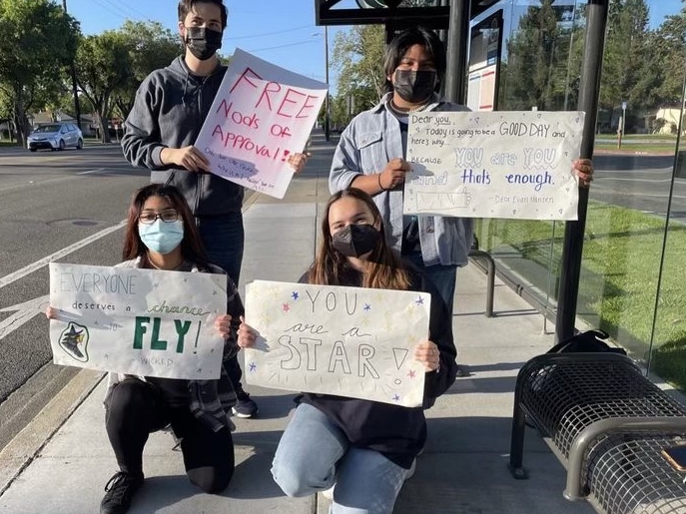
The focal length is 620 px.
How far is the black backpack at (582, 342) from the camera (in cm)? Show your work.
Edge pixels: (548, 351), (626, 353)
Real span ≈ 38.7 cm
Span in the image = √((626 - 548)² + (353 - 351)²) = 78 px
Distance from the camera = focal length × real span / span in the image = 620 × 38.7 / 78 = 307.6 cm
